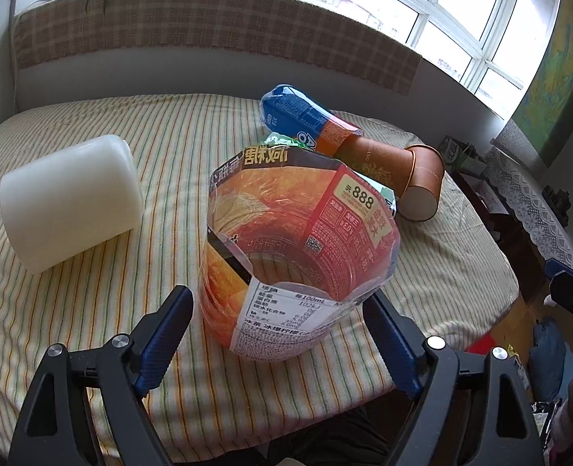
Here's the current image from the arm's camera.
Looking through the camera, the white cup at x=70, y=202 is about 10.2 cm away.
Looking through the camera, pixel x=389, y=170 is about 23.5 cm away.
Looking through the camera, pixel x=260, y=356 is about 12.0 cm away.
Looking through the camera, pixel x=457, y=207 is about 34.6 cm away.
